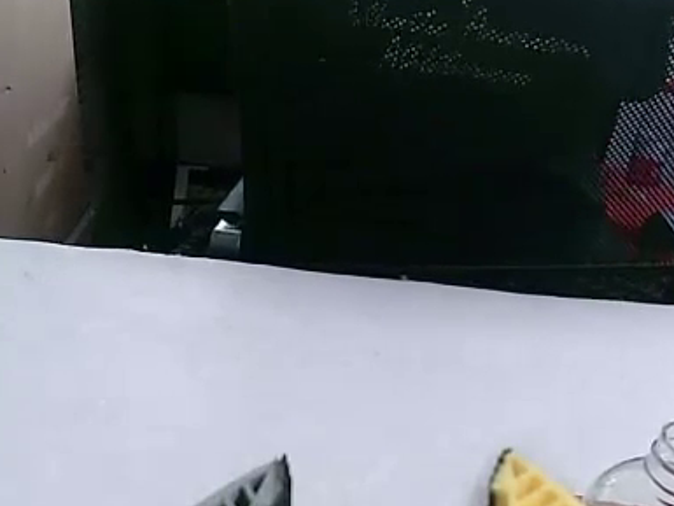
the spot at pixel x=167, y=14 observed depth: 168.9 cm
the spot at pixel x=400, y=319 observed depth: 45.1 cm
the black chair at x=494, y=88 observed depth: 58.4 cm
the spot at pixel x=604, y=312 observed depth: 47.7 cm
the spot at pixel x=671, y=118 observed depth: 58.4 cm
